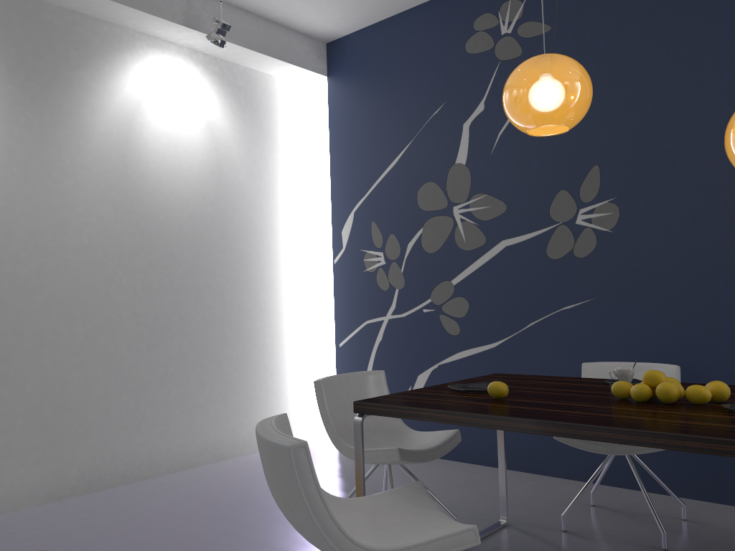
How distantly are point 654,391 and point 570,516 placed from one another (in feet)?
4.59

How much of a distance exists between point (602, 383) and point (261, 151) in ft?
11.7

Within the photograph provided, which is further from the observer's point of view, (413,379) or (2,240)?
(413,379)

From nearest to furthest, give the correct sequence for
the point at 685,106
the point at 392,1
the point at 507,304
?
the point at 685,106
the point at 507,304
the point at 392,1

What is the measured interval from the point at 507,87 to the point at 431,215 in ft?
7.56

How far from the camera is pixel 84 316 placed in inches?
165

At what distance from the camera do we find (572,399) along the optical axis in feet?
7.93

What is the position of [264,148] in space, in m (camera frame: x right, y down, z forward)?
(-0.88, -1.09, 5.43)

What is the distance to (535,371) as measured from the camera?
14.0ft

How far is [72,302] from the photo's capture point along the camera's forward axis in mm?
4139

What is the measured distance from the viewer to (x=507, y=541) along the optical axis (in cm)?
309

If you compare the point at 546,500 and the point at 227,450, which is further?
the point at 227,450

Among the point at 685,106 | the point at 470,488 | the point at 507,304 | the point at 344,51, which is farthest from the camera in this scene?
the point at 344,51

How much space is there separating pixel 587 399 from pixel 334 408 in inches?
51.7

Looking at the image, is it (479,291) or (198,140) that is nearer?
(479,291)

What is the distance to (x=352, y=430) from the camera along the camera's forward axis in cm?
325

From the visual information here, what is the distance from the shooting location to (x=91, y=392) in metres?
4.20

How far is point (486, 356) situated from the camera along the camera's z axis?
178 inches

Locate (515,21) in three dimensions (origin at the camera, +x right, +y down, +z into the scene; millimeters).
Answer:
(1024, -1766, 4418)

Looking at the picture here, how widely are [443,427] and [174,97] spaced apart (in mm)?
3200

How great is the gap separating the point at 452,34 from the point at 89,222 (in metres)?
2.93

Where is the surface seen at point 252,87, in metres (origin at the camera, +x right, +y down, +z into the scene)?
(-0.97, -1.58, 5.37)

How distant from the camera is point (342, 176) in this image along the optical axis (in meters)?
5.49
